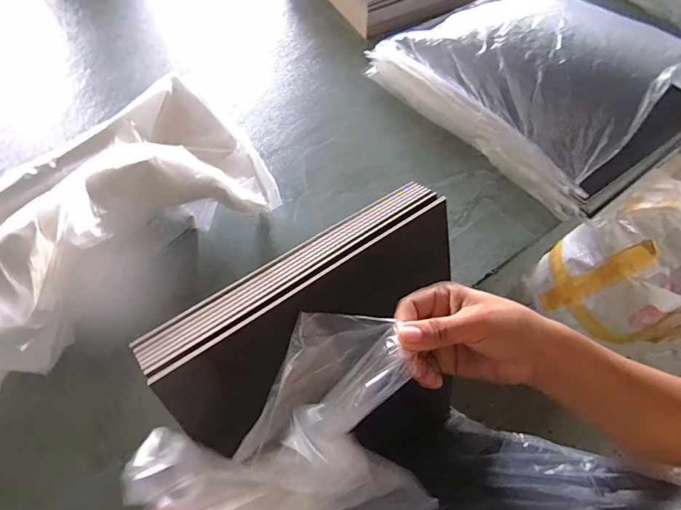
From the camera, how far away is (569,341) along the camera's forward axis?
0.312m

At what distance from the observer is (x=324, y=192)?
584 millimetres

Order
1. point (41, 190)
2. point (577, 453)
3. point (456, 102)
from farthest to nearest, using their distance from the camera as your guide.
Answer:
point (456, 102) → point (41, 190) → point (577, 453)

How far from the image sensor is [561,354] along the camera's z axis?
309 millimetres

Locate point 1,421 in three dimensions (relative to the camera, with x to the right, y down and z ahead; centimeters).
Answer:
(-34.3, 16.8, 43.5)

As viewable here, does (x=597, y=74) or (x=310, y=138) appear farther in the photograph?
(x=310, y=138)

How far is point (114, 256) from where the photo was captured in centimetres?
48.4

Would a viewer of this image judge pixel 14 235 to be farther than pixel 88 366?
No

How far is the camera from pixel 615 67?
0.521 meters

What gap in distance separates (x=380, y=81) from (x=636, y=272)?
68.2 centimetres

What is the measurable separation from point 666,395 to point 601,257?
31.71 inches

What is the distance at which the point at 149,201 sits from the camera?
0.461 metres

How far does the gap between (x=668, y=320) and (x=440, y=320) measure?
95.2 cm

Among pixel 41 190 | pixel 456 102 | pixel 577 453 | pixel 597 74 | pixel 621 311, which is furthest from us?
pixel 621 311

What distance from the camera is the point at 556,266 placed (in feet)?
3.773

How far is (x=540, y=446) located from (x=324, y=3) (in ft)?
2.660

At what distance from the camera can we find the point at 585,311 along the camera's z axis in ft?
3.678

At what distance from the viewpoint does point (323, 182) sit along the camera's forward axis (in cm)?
59.3

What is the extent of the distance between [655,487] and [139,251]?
504 millimetres

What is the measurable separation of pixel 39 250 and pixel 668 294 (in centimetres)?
107.5

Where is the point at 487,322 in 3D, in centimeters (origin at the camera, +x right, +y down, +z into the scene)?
(9.5, 4.4, 29.2)

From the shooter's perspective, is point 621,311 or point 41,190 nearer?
point 41,190

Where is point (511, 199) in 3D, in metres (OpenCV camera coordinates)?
(0.217, -0.071, 0.575)
